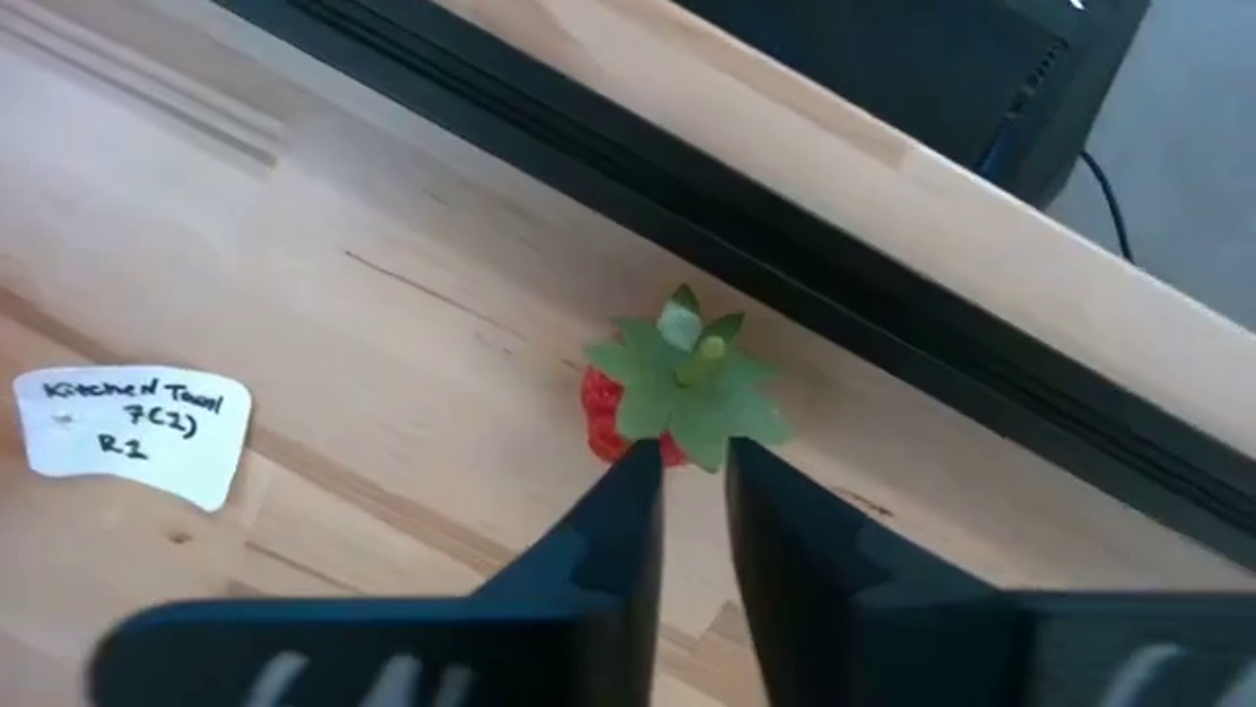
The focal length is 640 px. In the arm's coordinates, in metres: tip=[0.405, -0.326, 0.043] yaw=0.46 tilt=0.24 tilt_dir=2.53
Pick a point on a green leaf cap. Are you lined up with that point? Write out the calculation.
Green leaf cap: at (676, 393)
Going straight down, the gripper lands at: (705, 440)
Offset right in the picture ≈ -0.006 m
Offset up in the picture ≈ 0.008 m
Picture right, in the arm's axes = (cos(yaw), sin(yaw)) = (cos(0.46), sin(0.46)) = (0.896, 0.444)
Picture up, in the arm's axes = (-sin(yaw), cos(yaw)) = (-0.444, 0.896)
Move = offset right * picture right + offset up * picture up = -0.006 * (0.896, 0.444) + 0.008 * (-0.444, 0.896) = (-0.009, 0.005) m
New position = tip + move = (0.405, -0.326) + (-0.009, 0.005) = (0.396, -0.321) m
Length of the move = sqrt((-0.009)^2 + 0.005^2) = 0.010 m
Lined up (within 0.02 m)? 0.010 < 0.02, so yes
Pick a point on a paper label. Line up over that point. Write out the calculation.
Paper label: at (128, 433)
Going straight down, the gripper lands at: (705, 440)
Offset right in the picture ≈ -0.146 m
Offset up in the picture ≈ -0.008 m
Picture right, in the arm's axes = (cos(yaw), sin(yaw)) = (cos(0.46), sin(0.46)) = (0.896, 0.444)
Picture up, in the arm's axes = (-sin(yaw), cos(yaw)) = (-0.444, 0.896)
Move = offset right * picture right + offset up * picture up = -0.146 * (0.896, 0.444) + (-0.008) * (-0.444, 0.896) = (-0.127, -0.072) m
New position = tip + move = (0.405, -0.326) + (-0.127, -0.072) = (0.278, -0.398) m
Length of the move = sqrt((-0.127)^2 + (-0.072)^2) = 0.146 m
Lined up already (within 0.02 m)? 0.146 >= 0.02, so no
